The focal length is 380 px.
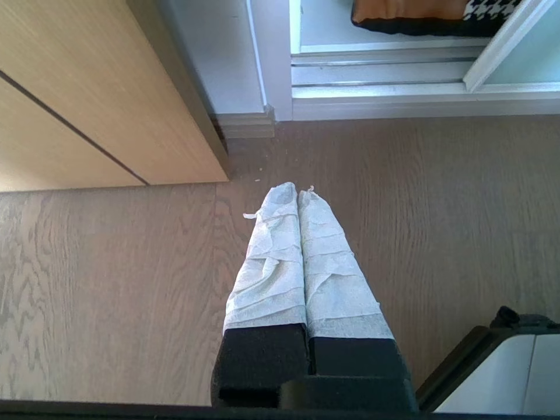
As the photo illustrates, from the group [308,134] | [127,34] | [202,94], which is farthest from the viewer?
[308,134]

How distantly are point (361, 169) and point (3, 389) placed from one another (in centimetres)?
76.2

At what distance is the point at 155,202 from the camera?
2.339ft

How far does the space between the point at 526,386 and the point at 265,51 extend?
0.505m

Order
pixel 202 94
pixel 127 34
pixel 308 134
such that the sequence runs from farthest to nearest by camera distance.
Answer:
pixel 308 134, pixel 202 94, pixel 127 34

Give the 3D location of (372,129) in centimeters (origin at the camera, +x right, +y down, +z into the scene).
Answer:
(17.5, -15.5, 73.8)

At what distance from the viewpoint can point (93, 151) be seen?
0.539m

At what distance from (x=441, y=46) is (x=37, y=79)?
0.633 meters

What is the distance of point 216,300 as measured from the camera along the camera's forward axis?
0.667m

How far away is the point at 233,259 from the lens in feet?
2.244

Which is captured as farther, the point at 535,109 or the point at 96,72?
the point at 535,109

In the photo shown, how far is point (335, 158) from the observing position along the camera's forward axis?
72.5 centimetres

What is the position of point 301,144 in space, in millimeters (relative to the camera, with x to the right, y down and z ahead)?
(40, -126, 734)

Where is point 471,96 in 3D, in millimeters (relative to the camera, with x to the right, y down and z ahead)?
(333, -198, 681)

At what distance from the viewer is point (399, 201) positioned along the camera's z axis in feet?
2.308

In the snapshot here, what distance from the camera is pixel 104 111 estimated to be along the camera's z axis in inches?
16.93

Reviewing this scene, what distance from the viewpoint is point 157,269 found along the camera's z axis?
682 millimetres

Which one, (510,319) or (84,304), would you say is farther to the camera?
(84,304)

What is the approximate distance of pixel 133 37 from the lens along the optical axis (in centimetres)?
31.4

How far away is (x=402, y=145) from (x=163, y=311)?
539mm

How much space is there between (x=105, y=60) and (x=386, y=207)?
52.3 cm

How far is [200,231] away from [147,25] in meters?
0.429
